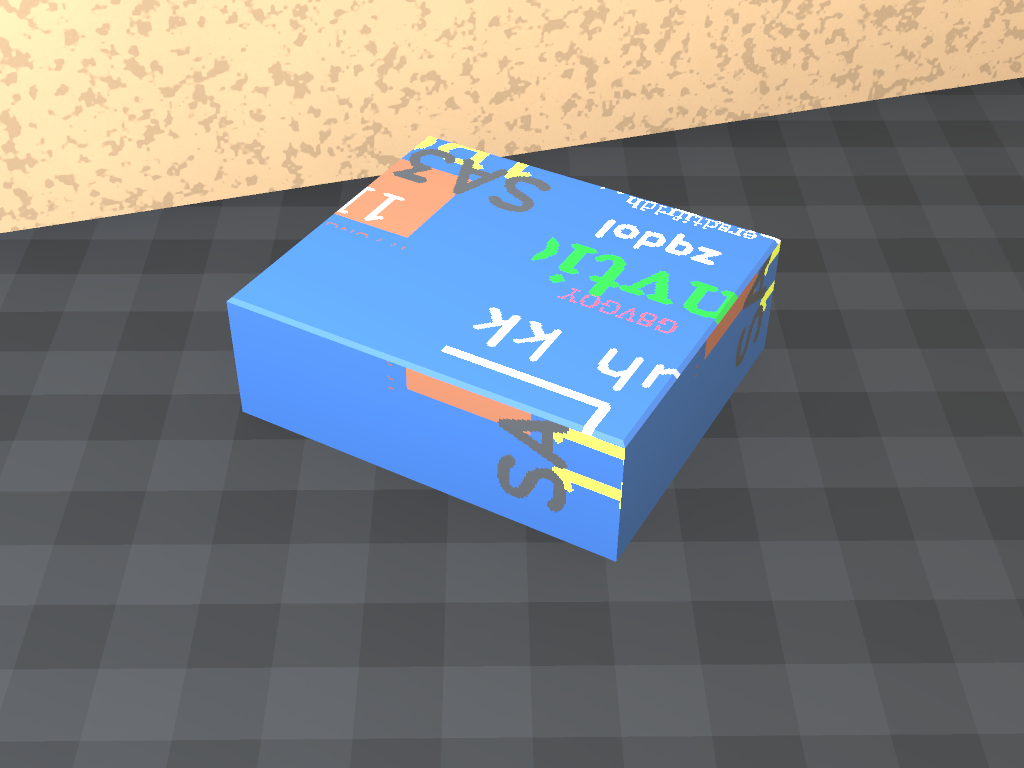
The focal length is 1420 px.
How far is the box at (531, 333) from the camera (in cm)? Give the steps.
Physical span ≈ 8.9 cm
Edge pixels: (301, 241), (720, 409)
Apparent span = √((720 − 301)² + (409 − 241)²) = 451 px
Distance from the camera = focal length × physical span / apparent span = 1420 × 8.9 / 451 = 28.0 cm
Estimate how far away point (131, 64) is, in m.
0.314
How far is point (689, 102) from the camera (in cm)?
36.5
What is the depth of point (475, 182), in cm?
29.9
